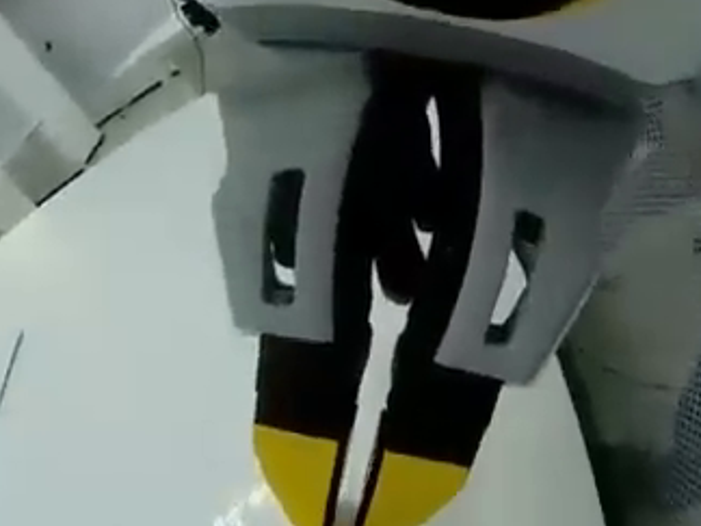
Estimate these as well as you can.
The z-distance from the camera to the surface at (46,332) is 18.5 inches.
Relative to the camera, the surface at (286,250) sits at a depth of 3.6 inches.
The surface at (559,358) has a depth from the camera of 8.8 inches.
